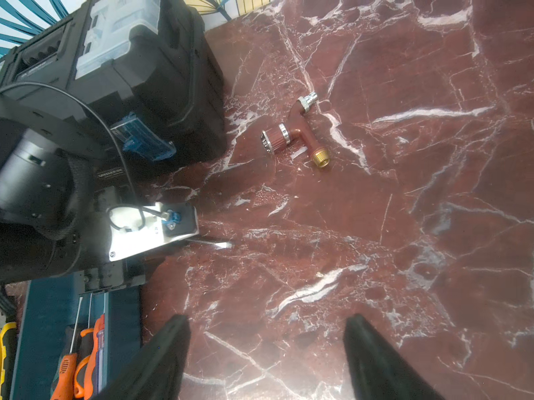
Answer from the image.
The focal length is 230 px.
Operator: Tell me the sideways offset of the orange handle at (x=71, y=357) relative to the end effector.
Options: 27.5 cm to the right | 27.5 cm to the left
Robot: 27.5 cm to the left
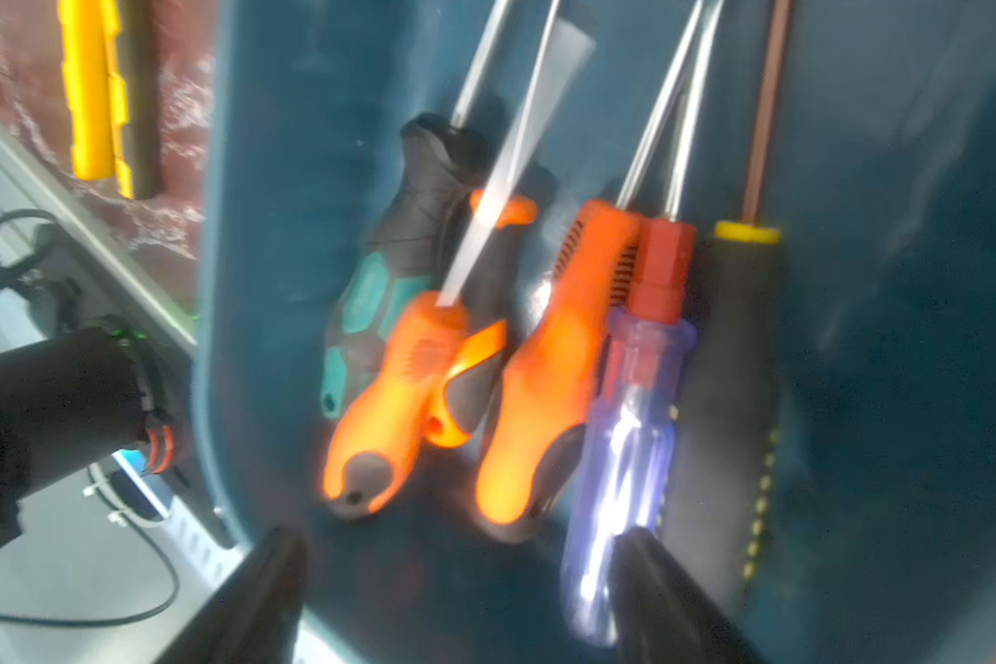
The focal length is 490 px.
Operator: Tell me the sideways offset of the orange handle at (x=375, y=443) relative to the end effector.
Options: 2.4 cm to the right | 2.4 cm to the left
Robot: 2.4 cm to the left
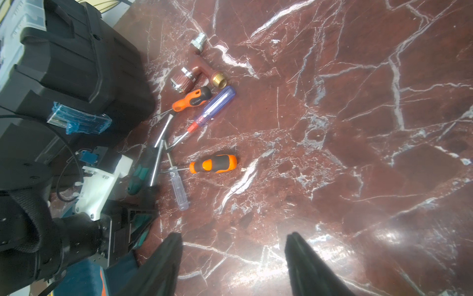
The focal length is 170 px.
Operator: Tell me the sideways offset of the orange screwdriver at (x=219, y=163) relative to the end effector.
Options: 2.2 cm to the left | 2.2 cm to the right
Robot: 2.2 cm to the left
